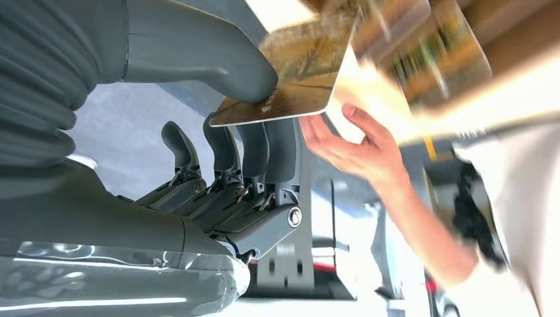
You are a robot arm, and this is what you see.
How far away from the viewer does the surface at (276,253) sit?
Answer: 99.6 centimeters
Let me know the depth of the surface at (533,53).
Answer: 16.1 centimeters
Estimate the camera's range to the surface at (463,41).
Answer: 16.4 centimeters
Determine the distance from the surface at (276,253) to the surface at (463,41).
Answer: 92.6 centimeters
